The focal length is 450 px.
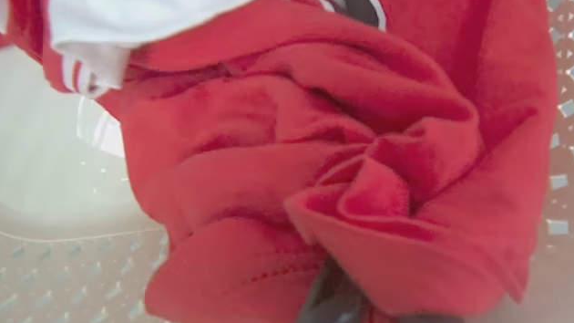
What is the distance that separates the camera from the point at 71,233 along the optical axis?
23.0cm

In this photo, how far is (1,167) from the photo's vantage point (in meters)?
0.227

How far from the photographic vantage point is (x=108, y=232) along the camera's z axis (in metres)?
0.230

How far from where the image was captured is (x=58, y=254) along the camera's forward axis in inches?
8.37

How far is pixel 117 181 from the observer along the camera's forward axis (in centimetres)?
23.4

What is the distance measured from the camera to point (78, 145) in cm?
23.4

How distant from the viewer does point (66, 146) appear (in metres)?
0.234

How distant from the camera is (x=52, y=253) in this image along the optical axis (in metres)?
0.214
